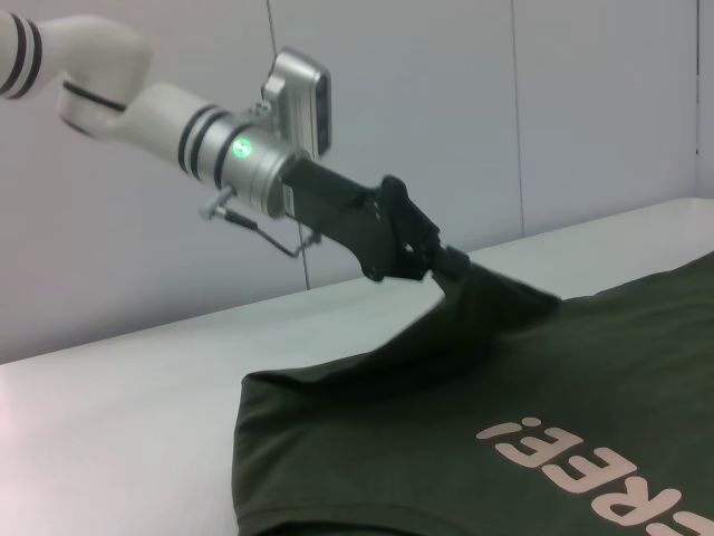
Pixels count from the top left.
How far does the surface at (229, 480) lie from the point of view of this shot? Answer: 18.8 in
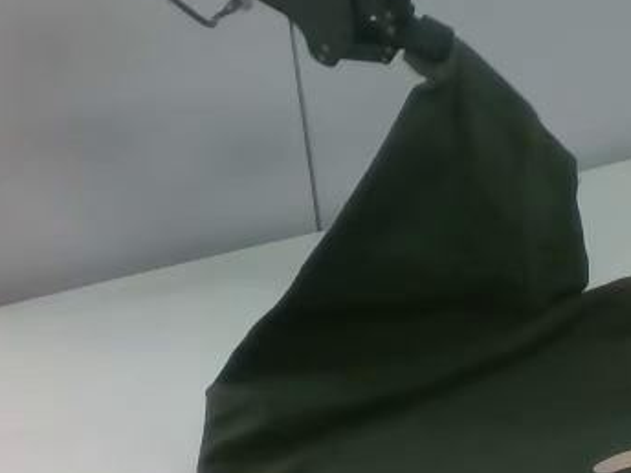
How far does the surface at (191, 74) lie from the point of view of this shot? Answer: 36.2 in
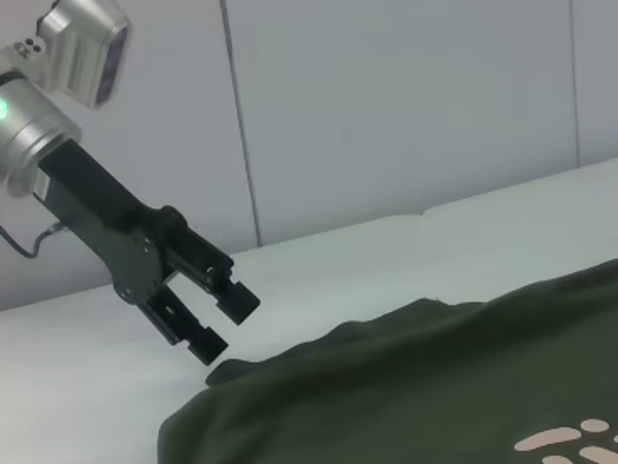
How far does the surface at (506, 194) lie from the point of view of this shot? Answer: 40.2 in
